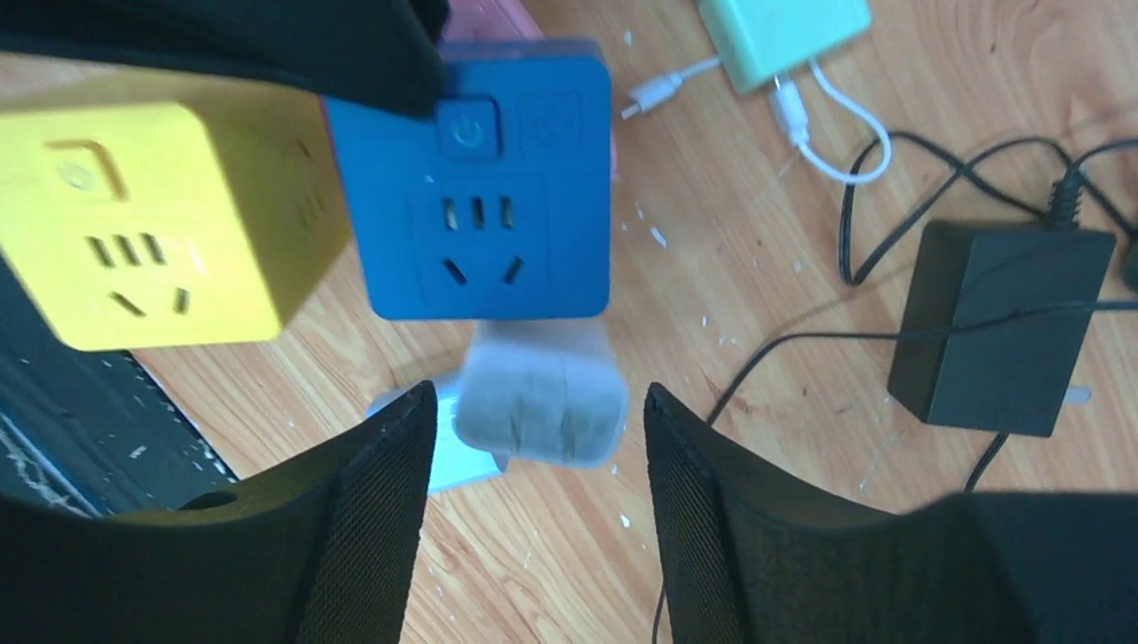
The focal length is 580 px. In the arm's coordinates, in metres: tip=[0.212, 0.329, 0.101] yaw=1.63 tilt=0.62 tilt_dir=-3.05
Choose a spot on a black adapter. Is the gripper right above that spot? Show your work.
Black adapter: pixel (981, 379)
Spot straight below the gripper: (540, 394)
Error right in the image ≈ 0.149 m
Error up in the image ≈ -0.013 m, after correcting for the viewing angle (in raw pixels, the point is above the landing spot)
Image right, in the arm's axes = (cos(yaw), sin(yaw)) = (cos(1.63), sin(1.63)) = (-0.059, 0.998)
Image up, in the arm's axes = (-sin(yaw), cos(yaw)) = (-0.998, -0.059)
Move = error right × image right + error up × image up = 0.149 × (-0.059, 0.998) + (-0.013) × (-0.998, -0.059) = (0.004, 0.149) m
New position = tip + move = (0.212, 0.329) + (0.004, 0.149) = (0.216, 0.478) m
Distance to move = √(0.004² + 0.149²) = 0.149 m
Lined up (within 0.02 m)? 0.149 ≥ 0.02, so no
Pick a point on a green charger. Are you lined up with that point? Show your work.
Green charger: pixel (772, 34)
Spot straight below the gripper: (540, 394)
Error right in the image ≈ 0.067 m
Error up in the image ≈ 0.096 m
Image right, in the arm's axes = (cos(yaw), sin(yaw)) = (cos(1.63), sin(1.63)) = (-0.059, 0.998)
Image up, in the arm's axes = (-sin(yaw), cos(yaw)) = (-0.998, -0.059)
Move = error right × image right + error up × image up = 0.067 × (-0.059, 0.998) + 0.096 × (-0.998, -0.059) = (-0.100, 0.061) m
New position = tip + move = (0.212, 0.329) + (-0.100, 0.061) = (0.112, 0.390) m
Distance to move = √((-0.100)² + 0.061²) = 0.117 m
Lined up (within 0.02 m)? 0.117 ≥ 0.02, so no
